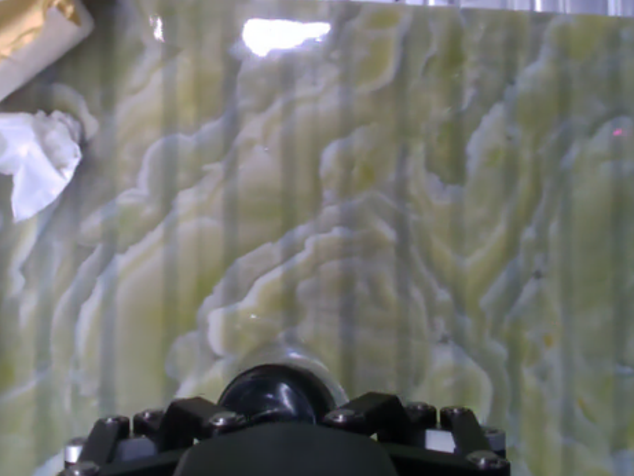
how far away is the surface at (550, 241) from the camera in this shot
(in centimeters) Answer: It's 45.0 cm away.
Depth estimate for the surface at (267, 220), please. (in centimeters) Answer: Looks like 41.9 cm.
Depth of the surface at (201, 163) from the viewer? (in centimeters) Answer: Around 41.3 cm.
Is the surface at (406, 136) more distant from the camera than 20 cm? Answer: yes
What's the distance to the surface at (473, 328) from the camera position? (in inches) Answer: I'd say 17.4 in.
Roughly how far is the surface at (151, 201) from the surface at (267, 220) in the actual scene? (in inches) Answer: About 3.1 in, straight-line.
